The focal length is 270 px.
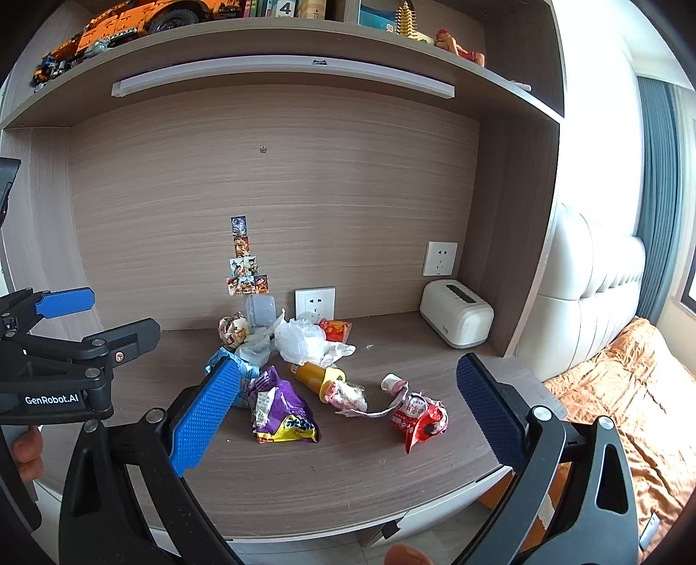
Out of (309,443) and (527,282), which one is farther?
(527,282)

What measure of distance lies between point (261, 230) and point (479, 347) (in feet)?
1.71

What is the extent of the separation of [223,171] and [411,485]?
0.57 m

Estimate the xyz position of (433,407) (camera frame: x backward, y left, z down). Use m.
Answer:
(-0.325, -0.118, 0.165)

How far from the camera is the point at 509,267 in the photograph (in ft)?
1.58

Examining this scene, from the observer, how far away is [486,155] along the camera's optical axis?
49.8 centimetres

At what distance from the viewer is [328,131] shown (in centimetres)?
43.1

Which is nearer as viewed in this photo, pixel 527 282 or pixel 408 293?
pixel 527 282

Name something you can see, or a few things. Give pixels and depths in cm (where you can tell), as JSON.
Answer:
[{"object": "purple bag", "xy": [283, 411], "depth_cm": 30.9}, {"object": "orange cover", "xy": [617, 391]}]

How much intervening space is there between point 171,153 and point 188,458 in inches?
19.62

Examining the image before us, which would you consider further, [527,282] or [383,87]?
[527,282]

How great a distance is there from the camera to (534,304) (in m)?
0.61

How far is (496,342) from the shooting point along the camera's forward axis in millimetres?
524

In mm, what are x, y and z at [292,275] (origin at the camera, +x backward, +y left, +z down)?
(-537, 110, -21)

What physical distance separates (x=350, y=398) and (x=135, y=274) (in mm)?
493

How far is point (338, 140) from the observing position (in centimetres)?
44.3

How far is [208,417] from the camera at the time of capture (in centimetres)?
8.0

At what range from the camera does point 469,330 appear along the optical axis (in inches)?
19.83
